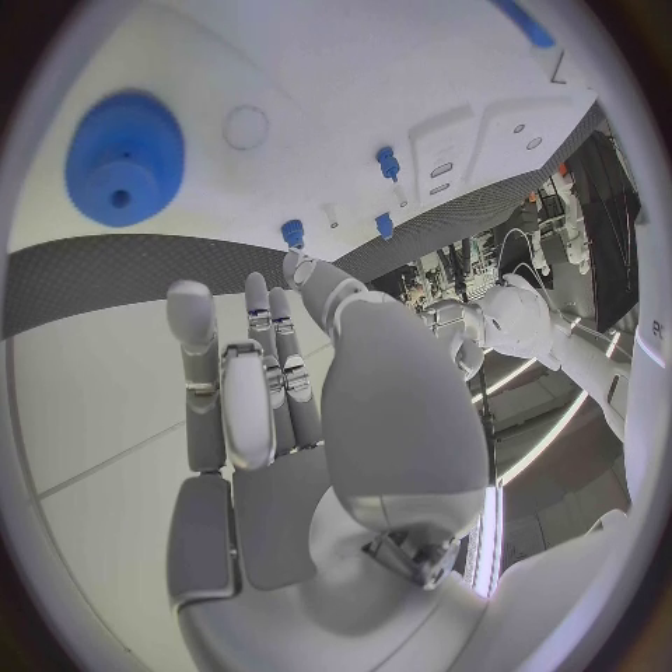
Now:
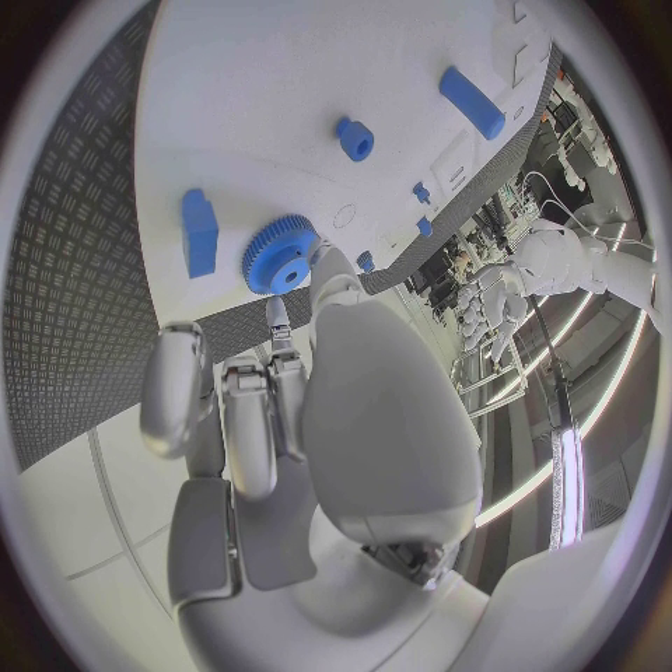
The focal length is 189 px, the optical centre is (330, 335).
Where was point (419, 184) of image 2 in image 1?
[388, 148]
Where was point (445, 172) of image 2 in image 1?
[429, 155]
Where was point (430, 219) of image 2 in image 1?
[394, 221]
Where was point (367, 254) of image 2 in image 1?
[297, 224]
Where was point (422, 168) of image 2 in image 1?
[398, 125]
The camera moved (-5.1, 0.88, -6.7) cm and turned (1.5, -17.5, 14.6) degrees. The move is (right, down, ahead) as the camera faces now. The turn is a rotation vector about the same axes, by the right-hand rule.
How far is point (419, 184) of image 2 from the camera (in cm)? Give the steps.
In image 1: (388, 148)
Lens distortion: too large to triangulate
Estimated depth ≈ 17.1 cm
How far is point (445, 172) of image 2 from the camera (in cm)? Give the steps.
In image 1: (429, 155)
Lens distortion: too large to triangulate
Estimated depth ≈ 16.4 cm
